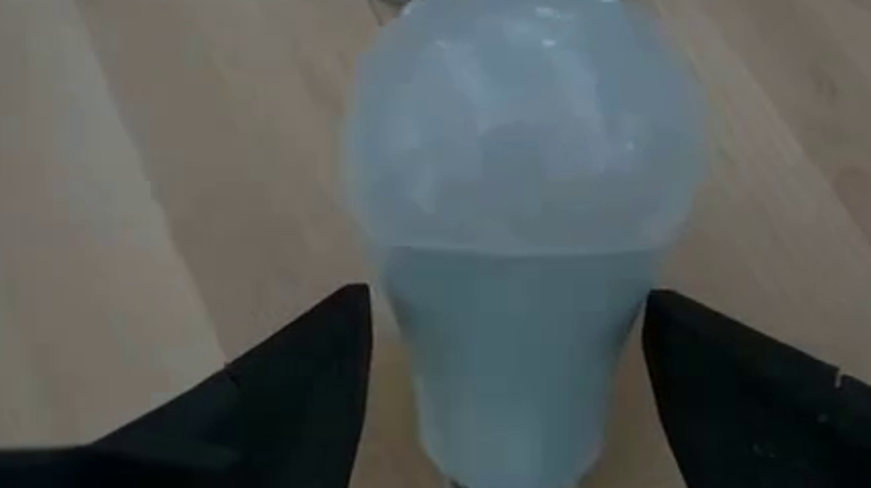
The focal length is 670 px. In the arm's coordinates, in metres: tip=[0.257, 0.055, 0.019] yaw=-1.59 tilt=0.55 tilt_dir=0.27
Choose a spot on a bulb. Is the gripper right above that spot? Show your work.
Bulb: at (521, 129)
Going straight down, the gripper lands at: (509, 304)
Error right in the image ≈ 0.004 m
Error up in the image ≈ 0.024 m
Image right, in the arm's axes = (cos(yaw), sin(yaw)) = (cos(-1.59), sin(-1.59)) = (-0.019, -1.000)
Image up, in the arm's axes = (-sin(yaw), cos(yaw)) = (1.000, -0.019)
Move = error right × image right + error up × image up = 0.004 × (-0.019, -1.000) + 0.024 × (1.000, -0.019) = (0.024, -0.004) m
Target = tip + move = (0.257, 0.055) + (0.024, -0.004) = (0.281, 0.051) m
Length of the move = √(0.024² + (-0.004)²) = 0.024 m
Lined up (within 0.02 m)? 0.024 ≥ 0.02, so no
